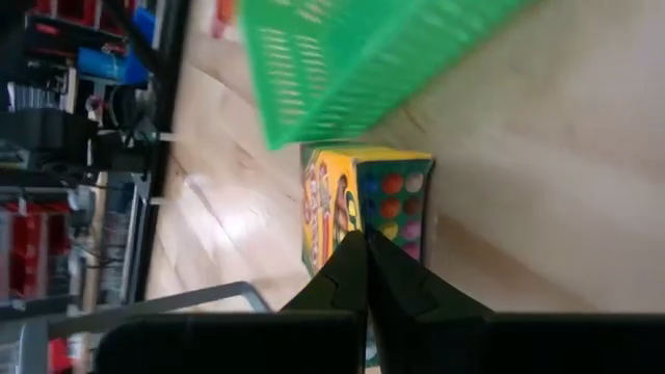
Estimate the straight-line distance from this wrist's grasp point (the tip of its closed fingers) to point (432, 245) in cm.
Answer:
7.1

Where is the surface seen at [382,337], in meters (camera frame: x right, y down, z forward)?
(0.011, 0.035, 0.081)

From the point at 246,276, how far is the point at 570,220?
10.57 inches

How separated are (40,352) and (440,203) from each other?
0.25m

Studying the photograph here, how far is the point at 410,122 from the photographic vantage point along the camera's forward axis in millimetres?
180

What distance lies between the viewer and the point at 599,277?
0.12 metres

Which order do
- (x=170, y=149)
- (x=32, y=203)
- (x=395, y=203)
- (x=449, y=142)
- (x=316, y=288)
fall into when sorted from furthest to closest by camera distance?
1. (x=32, y=203)
2. (x=170, y=149)
3. (x=449, y=142)
4. (x=395, y=203)
5. (x=316, y=288)

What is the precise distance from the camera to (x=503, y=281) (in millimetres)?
142

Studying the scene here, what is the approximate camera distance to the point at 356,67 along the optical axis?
0.452 ft

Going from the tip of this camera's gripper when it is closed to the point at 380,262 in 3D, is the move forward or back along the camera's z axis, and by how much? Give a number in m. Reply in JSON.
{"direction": "back", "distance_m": 0.028}

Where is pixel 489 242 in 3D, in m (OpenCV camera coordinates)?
(0.068, 0.023, 0.147)

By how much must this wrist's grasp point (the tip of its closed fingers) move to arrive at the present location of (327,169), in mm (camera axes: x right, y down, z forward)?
(-13, -27, 21)

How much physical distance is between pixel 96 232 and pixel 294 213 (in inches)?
72.29

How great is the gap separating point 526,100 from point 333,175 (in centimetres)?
8.6

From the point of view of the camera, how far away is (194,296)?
0.964ft

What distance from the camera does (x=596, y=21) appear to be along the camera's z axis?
119mm

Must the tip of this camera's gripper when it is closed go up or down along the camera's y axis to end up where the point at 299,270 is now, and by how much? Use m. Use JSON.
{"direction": "down", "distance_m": 0.042}

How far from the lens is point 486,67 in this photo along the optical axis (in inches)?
5.87

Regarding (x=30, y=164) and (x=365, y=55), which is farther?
(x=30, y=164)

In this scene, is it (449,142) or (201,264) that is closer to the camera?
(449,142)

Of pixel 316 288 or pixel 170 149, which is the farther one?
pixel 170 149

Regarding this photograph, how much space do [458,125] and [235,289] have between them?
0.25 m

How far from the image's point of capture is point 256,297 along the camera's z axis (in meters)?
0.30

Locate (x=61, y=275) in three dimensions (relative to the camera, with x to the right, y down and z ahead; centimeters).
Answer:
(-280.0, 87.8, 340.5)

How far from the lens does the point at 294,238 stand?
0.26 meters

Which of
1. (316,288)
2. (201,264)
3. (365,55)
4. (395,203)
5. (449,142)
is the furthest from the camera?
(201,264)

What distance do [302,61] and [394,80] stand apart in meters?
0.08
